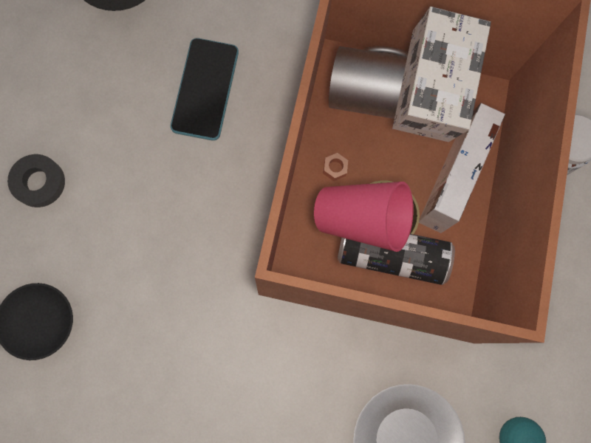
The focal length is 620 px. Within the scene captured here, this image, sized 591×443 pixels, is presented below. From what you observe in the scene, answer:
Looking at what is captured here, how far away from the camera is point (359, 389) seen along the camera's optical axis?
2.697ft

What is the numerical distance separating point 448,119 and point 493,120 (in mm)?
161

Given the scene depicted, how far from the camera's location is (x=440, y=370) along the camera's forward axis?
83.2 cm

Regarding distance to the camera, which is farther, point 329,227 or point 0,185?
point 0,185

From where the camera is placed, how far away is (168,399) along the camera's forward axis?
0.809m

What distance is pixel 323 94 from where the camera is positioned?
89.9cm

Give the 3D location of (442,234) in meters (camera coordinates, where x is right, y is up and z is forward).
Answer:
(0.206, -0.018, 0.866)

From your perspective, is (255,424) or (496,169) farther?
(496,169)

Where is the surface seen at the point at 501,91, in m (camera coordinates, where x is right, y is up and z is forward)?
(0.304, 0.192, 0.912)

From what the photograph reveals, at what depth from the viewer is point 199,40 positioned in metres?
0.902

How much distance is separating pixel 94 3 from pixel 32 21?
0.096 metres

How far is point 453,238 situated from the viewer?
34.06 inches

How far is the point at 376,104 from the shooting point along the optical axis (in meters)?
0.777

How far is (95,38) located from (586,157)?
0.689 metres

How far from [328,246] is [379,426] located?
24.7cm

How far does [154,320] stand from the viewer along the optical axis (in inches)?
32.63

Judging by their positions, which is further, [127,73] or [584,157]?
[127,73]

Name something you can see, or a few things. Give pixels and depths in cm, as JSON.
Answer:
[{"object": "phone", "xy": [205, 89], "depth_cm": 88.8}, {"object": "can", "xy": [405, 262], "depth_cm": 72.7}, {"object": "bowl", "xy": [35, 321], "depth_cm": 81.8}, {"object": "box", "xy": [442, 74], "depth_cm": 68.1}]
